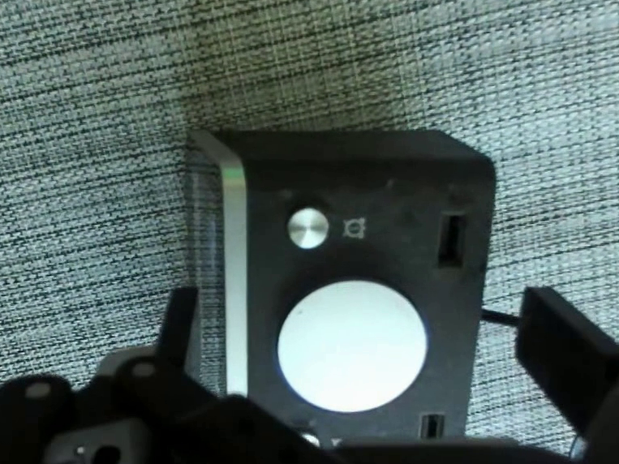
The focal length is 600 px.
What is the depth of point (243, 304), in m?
0.16
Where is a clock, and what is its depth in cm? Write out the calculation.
Location: (348, 268)
Opposite edges: (225, 288), (483, 289)
Span in pixels = √((483 − 225)² + (289 − 288)²) = 258 px
True span ≈ 6.8 cm
Distance = focal length × true span ÷ span in pixels = 600 × 6.8 ÷ 258 = 15.8 cm
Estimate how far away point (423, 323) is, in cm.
16.0
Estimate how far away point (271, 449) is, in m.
0.09
